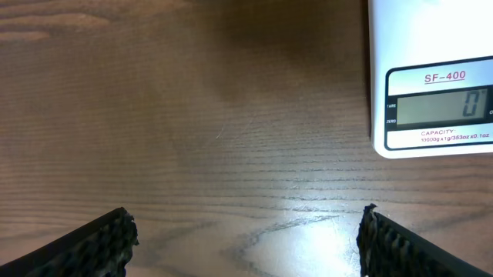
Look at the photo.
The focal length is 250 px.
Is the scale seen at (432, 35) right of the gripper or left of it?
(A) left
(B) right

(B)

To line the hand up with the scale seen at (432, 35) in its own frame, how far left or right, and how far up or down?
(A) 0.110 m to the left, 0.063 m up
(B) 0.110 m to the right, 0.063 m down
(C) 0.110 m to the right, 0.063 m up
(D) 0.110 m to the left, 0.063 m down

(C)

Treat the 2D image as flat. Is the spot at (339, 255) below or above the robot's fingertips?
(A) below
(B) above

(A)

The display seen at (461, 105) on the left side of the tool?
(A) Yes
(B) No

(B)

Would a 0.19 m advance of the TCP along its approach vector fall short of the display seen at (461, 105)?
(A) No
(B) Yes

(A)

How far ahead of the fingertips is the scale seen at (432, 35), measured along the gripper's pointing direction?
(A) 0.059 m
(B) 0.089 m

(B)

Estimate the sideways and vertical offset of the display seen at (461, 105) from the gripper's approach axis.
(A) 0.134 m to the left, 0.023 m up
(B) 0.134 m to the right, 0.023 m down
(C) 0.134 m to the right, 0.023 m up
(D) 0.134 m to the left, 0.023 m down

(C)

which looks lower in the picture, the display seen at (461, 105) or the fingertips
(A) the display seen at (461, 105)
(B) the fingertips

(B)

